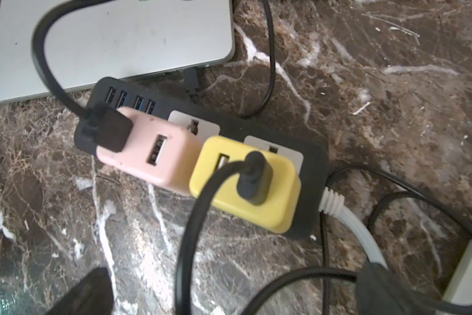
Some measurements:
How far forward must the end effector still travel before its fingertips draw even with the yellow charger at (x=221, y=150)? 0.04m
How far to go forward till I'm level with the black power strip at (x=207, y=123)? 0.09m
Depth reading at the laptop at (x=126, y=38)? 0.22m
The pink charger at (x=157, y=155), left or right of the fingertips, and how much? left 0.03m
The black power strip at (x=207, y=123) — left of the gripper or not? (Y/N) Y
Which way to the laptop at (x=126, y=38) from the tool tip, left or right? left
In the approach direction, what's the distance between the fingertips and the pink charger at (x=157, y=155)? 0.04m
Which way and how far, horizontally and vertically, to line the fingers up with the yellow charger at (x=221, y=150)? left 0.01m, up 0.02m
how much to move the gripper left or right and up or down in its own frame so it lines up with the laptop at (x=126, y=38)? left 0.09m, up 0.04m
